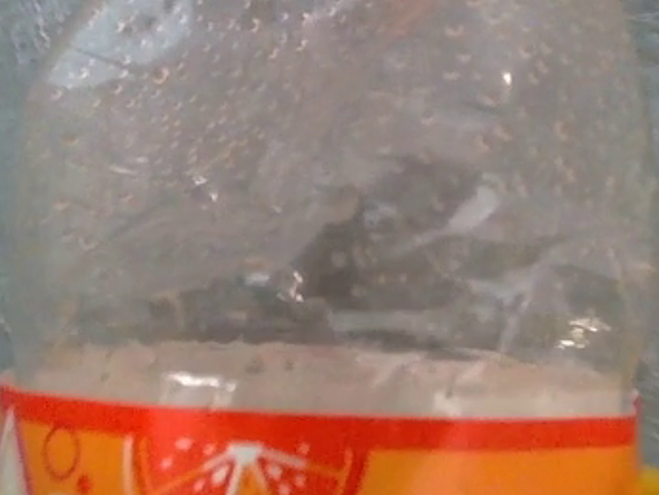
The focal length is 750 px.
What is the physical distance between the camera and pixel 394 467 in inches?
2.07

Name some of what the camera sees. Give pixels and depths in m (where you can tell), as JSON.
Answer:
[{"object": "clear plastic bottle", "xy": [333, 192]}, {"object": "orange-labelled bottle", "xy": [333, 232], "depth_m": 0.067}]

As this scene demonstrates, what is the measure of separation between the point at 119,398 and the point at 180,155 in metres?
0.03

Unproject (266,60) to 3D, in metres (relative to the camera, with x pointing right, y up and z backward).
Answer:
(-0.006, 0.019, -0.074)

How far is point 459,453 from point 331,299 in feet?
0.06

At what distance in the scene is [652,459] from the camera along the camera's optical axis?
0.368 ft

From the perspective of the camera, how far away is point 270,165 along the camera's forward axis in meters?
0.07

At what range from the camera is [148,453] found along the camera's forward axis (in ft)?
0.17

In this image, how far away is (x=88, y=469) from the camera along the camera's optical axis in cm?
5.4

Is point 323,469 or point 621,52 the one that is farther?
point 621,52

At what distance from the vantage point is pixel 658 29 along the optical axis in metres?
0.11

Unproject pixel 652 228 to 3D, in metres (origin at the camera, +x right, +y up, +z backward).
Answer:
(0.045, 0.003, -0.104)

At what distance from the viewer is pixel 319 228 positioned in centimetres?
6.7

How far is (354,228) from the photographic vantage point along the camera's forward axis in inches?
2.63

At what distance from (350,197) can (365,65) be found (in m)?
0.01
